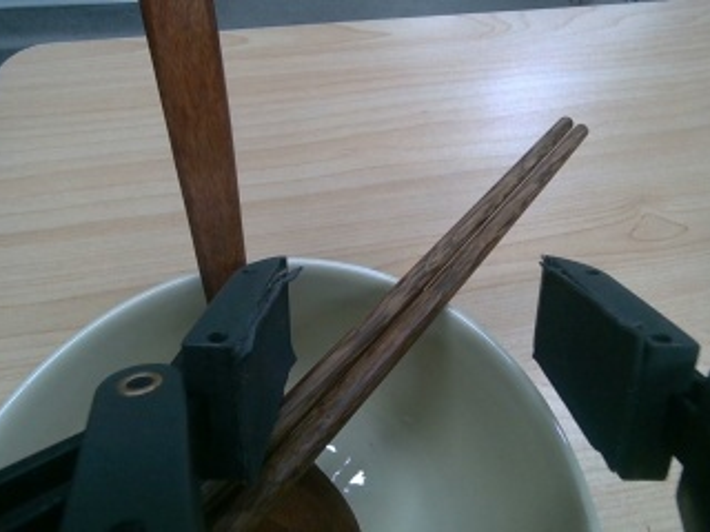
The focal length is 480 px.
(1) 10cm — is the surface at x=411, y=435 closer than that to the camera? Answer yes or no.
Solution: no
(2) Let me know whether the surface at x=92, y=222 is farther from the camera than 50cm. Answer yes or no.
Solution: no
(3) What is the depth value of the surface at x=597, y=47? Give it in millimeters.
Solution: 301mm
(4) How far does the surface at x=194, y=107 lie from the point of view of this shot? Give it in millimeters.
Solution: 111mm
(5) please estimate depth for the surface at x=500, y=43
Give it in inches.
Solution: 11.7in
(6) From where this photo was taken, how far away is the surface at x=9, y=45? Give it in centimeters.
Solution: 120.4cm
